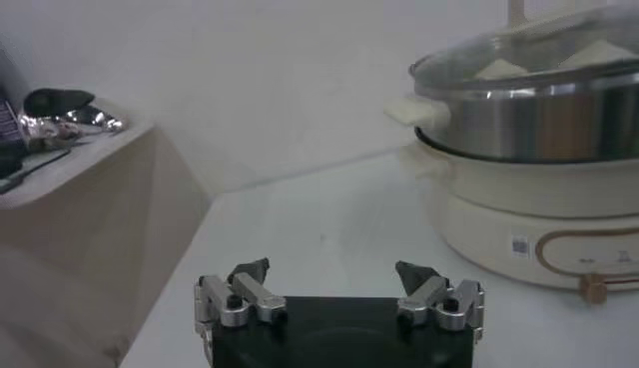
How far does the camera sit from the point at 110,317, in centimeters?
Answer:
93.8
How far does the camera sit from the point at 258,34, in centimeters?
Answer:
62.7
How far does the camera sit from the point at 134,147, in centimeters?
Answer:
71.9
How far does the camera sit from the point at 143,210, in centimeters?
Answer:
78.9
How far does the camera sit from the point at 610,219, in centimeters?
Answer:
27.4
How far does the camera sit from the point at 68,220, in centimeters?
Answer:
79.4
